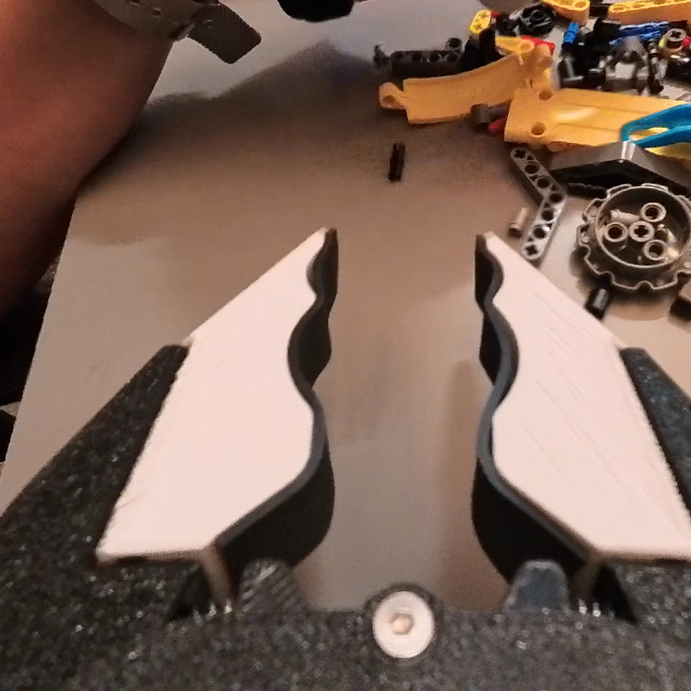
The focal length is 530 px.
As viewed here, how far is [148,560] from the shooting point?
0.069m

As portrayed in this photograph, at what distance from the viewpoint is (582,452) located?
7.2 cm

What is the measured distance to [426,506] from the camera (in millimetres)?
162

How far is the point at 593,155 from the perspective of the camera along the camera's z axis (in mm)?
172

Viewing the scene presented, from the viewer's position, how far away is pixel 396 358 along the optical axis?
7.13 inches

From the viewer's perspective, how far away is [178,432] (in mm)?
83

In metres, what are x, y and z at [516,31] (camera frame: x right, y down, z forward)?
(0.079, -0.144, 0.217)

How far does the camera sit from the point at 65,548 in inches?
2.78

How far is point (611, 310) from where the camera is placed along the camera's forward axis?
166 millimetres

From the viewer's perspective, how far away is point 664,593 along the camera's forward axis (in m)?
0.057

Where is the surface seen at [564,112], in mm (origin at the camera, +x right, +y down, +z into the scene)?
(83, -88, 180)

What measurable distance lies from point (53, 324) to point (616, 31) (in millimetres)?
248

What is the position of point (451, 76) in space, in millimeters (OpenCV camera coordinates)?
(48, -119, 217)
